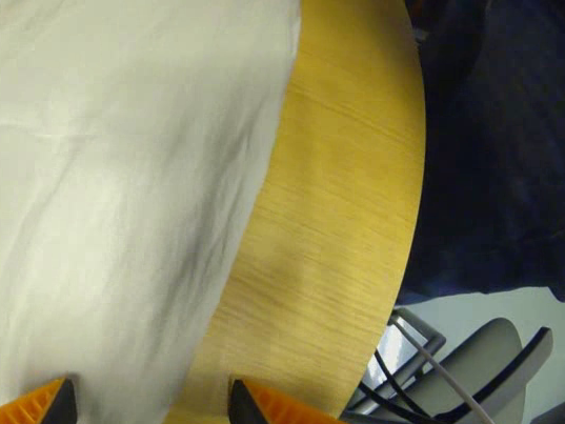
Q: Is the pale trousers located at (47, 181) less than 6.5 cm from the camera? True or false?
A: False
Q: For this image, determine the depth of the spot at pixel (246, 164). In cm, please.
A: Approx. 17.9 cm
Q: Along the viewing direction, how far away is the wooden table located at (342, 181)? In cm, please.
A: Approx. 19.2 cm
Q: The spot at pixel (204, 346) vs the spot at pixel (208, 82): is the first one farther from the camera? True or false?
A: False
Q: From where the camera is, is the spot at pixel (52, 235) the more distant one compared to the spot at pixel (306, 136)? True or false?
A: False
Q: Is the spot at pixel (361, 335) farther from the camera than the spot at pixel (42, 177)? True or false?
A: True
Q: Next, the distance between the spot at pixel (52, 235) and the wooden table located at (342, 181). In cm, please.
A: Approx. 16.1 cm
Q: How distant is the pale trousers located at (47, 181) from the spot at pixel (306, 136)? In cm, please.
A: Approx. 14.7 cm
